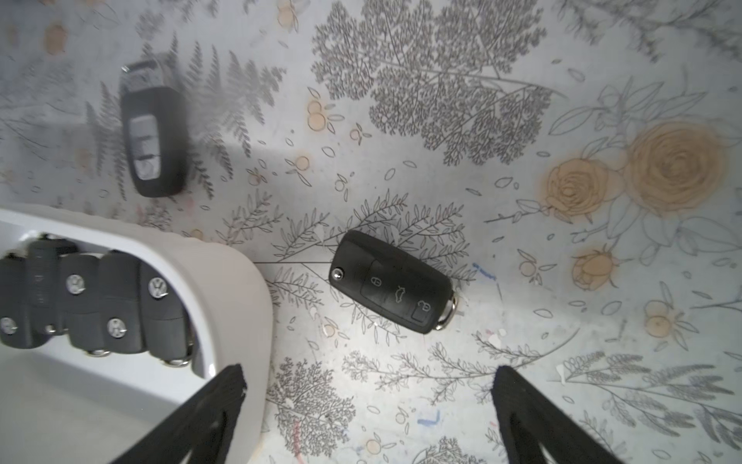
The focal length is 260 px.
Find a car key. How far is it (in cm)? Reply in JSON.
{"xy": [405, 290], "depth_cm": 13.4}
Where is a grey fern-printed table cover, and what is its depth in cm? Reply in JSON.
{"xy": [521, 137], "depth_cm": 13.3}
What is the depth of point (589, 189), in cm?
12.9
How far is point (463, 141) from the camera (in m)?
0.14
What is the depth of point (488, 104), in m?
0.14
